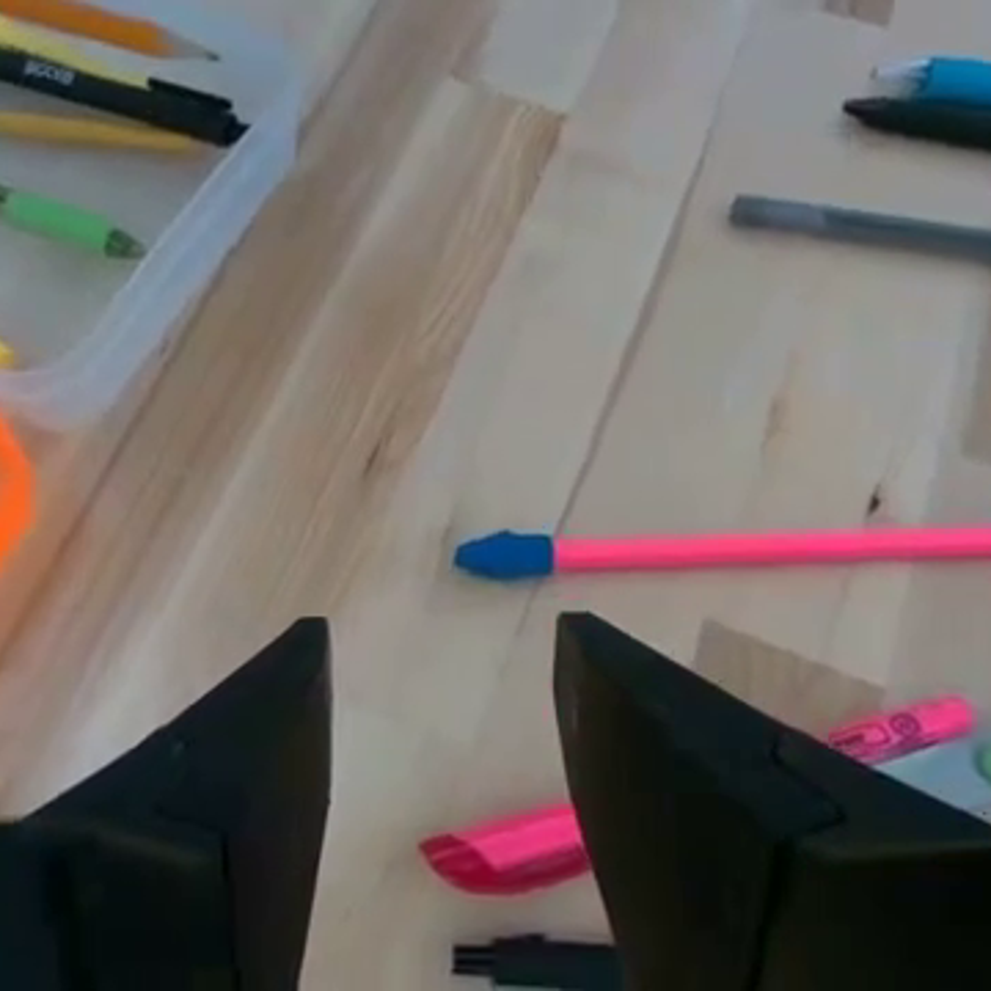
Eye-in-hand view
- Give the fingertip-relative position of the pink marker at 521,849, gripper frame. (Unit: meters) Just the number. Use signs: + is right and down and forward.
= [0.024, 0.088, 0.067]
- Is the pink pencil at 807,554 to the gripper's left or to its right?
= right
- Approach-axis distance from fingertips to the pink pencil at 807,554, please. (Unit: meters) Just the number.
= 0.119
